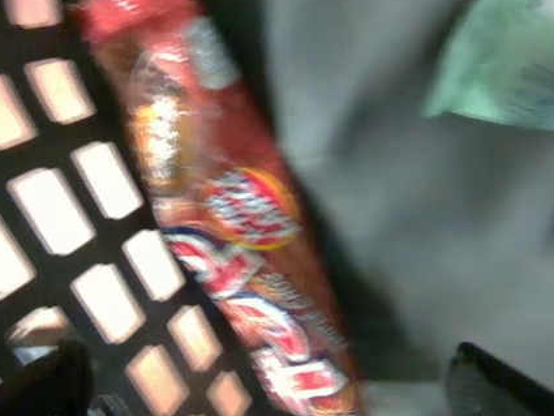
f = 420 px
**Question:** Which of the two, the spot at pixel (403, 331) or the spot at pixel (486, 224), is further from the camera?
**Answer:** The farther one is the spot at pixel (403, 331).

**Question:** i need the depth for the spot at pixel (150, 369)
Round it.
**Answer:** Close to 6 inches.

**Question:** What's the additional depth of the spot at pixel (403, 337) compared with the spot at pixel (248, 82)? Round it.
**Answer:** Just about 1 inch.

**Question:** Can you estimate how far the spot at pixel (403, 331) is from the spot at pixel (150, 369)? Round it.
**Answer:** roughly 4 inches

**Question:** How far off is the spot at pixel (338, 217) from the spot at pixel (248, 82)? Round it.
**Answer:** Around 2 inches.

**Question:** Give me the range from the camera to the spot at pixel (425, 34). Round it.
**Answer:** It's about 4 inches away.

